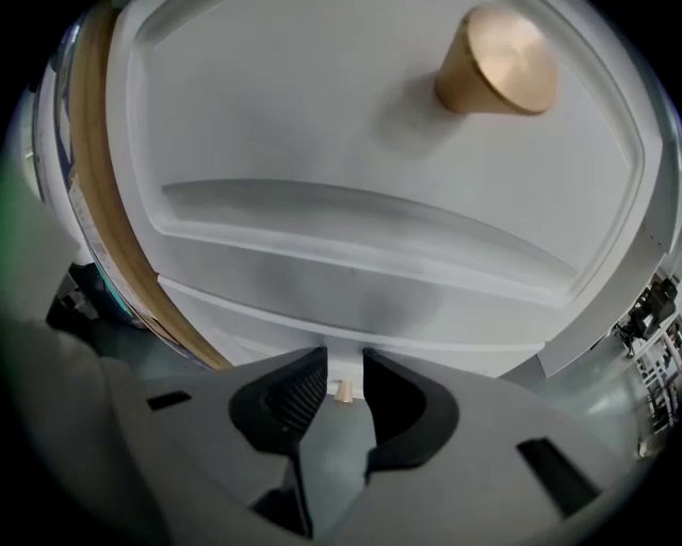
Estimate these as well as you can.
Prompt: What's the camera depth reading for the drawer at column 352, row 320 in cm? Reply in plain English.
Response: 8.3 centimeters.

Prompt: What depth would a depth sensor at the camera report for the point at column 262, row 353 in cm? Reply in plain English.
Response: I'd say 14.2 centimeters.

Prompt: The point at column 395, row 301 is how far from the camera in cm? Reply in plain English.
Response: The depth is 7.0 centimeters.

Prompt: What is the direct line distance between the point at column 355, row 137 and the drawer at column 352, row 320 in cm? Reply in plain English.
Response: I get 7.8 centimeters.

